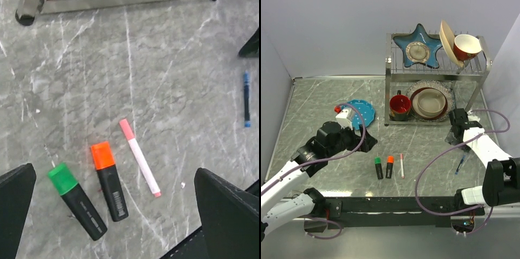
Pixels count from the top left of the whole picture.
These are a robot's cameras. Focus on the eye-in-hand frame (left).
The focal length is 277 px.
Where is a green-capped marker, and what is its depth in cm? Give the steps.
Location: (77, 202)
Edges: (55, 167), (101, 236)
Apparent span = sqrt((101 - 55)^2 + (236 - 167)^2) = 83 px
Actual span ≈ 10.5 cm
Depth = focal length * actual span / apparent span = 277 * 10.5 / 83 = 35.0 cm
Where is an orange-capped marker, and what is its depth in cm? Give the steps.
Location: (110, 189)
Edges: (99, 143), (119, 220)
Apparent span = sqrt((119 - 99)^2 + (220 - 143)^2) = 80 px
Actual span ≈ 10.5 cm
Depth = focal length * actual span / apparent span = 277 * 10.5 / 80 = 36.4 cm
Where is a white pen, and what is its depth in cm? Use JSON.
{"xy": [139, 158], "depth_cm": 39.5}
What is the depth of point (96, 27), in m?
0.407
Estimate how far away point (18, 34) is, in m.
0.349
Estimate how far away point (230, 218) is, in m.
0.099
